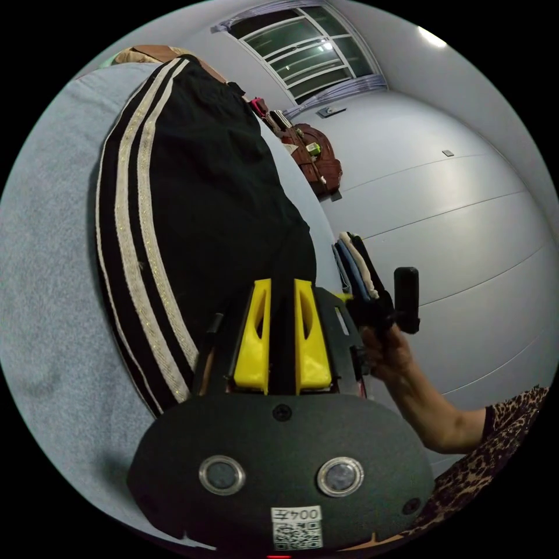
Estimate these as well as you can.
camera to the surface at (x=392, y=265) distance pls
94.2 centimeters.
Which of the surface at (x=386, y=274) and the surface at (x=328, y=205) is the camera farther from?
The surface at (x=328, y=205).
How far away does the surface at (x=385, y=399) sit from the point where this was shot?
76.6 centimeters.
